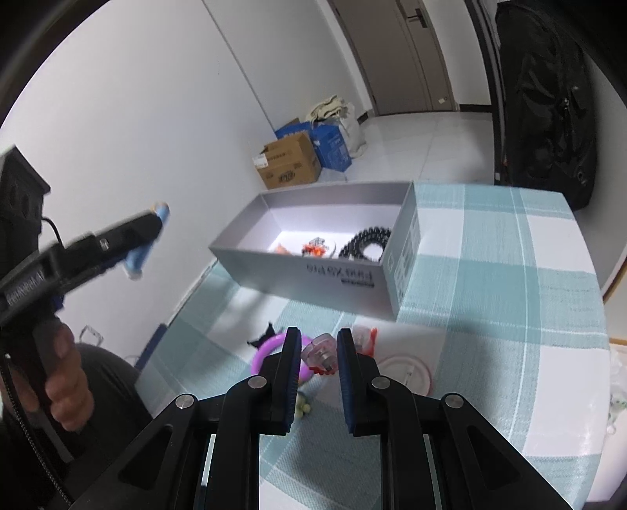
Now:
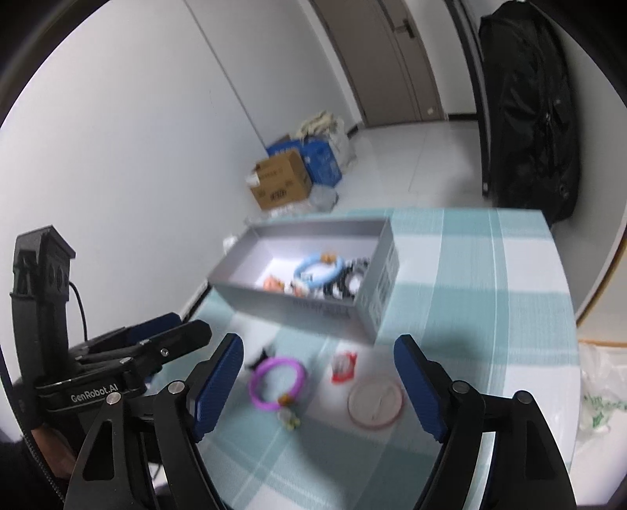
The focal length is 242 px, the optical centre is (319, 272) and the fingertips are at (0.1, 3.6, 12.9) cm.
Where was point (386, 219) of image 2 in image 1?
[410, 183]
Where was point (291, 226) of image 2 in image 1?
[304, 192]
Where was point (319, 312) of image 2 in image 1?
[337, 280]
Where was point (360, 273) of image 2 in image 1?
[379, 242]
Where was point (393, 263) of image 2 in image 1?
[416, 233]
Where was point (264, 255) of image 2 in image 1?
[273, 225]
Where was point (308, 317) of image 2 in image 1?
[323, 287]
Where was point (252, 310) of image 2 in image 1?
[258, 282]
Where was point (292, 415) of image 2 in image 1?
[302, 400]
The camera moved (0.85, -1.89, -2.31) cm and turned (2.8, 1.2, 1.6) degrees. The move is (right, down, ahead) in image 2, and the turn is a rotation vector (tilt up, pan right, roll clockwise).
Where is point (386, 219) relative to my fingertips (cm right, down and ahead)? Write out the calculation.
Same point in image 1: (410, 183)
Lens distortion: too large to triangulate
Estimated depth ≈ 20.2 cm
Right of the camera ≈ 5.9 cm
Down from the camera ≈ -4.6 cm
Offset = (right, down, depth) − fingertips = (5.9, -4.6, 20.2) − (0.1, 3.6, 12.9) = (5.8, -8.2, 7.3) cm
Between the fingers? no
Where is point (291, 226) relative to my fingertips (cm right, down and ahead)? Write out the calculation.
Same point in image 1: (304, 192)
Lens distortion: too large to triangulate
Estimated depth ≈ 26.9 cm
Right of the camera = (x − centre x) × depth / focal length = (291 − 319) × 26.9 / 242 = -3.1 cm
Down from the camera = (y − centre y) × depth / focal length = (226 − 272) × 26.9 / 242 = -5.1 cm
Offset = (right, down, depth) − fingertips = (-3.1, -5.1, 26.9) − (0.1, 3.6, 12.9) = (-3.2, -8.7, 14.0) cm
Between the fingers? no
